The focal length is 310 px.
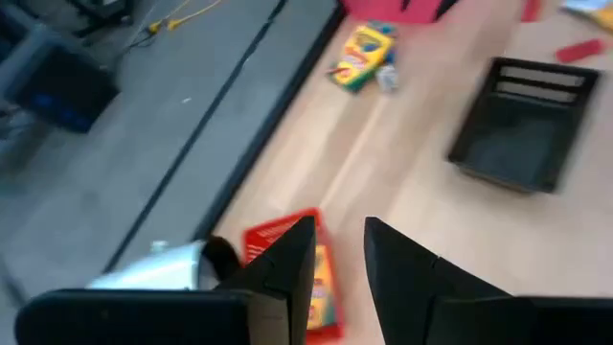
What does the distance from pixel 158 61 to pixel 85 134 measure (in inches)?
31.76

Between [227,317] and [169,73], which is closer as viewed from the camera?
[227,317]

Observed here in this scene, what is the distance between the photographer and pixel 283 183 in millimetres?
495

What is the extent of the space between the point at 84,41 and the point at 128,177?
80.38 inches

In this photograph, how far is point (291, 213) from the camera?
0.47 metres

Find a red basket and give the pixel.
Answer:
(264, 238)

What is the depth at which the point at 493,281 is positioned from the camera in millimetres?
338

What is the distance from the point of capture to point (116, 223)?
1860 mm

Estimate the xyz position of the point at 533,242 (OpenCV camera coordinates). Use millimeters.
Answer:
(248, 74, 339)

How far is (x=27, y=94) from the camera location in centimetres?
204.3

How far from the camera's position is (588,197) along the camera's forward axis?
33.8 cm

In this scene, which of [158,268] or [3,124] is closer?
[158,268]

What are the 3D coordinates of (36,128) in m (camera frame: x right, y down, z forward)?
(-2.412, -0.414, 2.712)

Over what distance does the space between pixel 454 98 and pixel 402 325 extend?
446 mm

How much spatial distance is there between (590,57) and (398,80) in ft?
0.80

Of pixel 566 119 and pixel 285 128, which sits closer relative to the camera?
pixel 566 119

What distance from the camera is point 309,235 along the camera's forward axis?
0.288 feet

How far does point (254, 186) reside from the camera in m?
0.52
